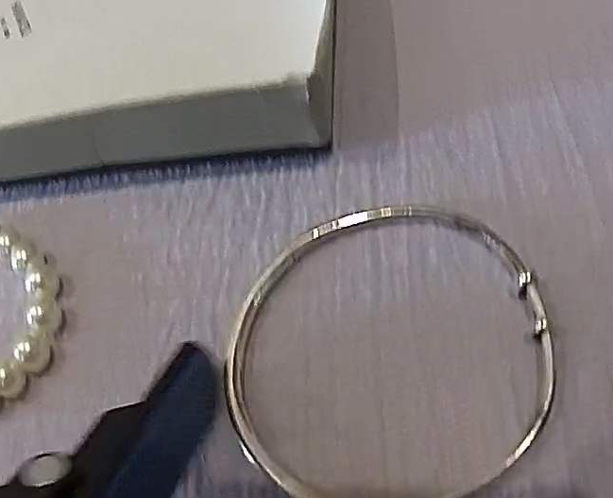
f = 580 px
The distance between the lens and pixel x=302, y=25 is 181 mm.
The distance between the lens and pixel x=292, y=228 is 145 mm.
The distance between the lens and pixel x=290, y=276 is 138 mm.
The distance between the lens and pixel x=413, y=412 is 117 mm.
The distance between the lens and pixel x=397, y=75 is 165 mm.
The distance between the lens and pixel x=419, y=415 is 117 mm.
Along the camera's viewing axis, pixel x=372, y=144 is 154 mm out.
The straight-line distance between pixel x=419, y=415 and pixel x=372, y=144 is 73 mm.
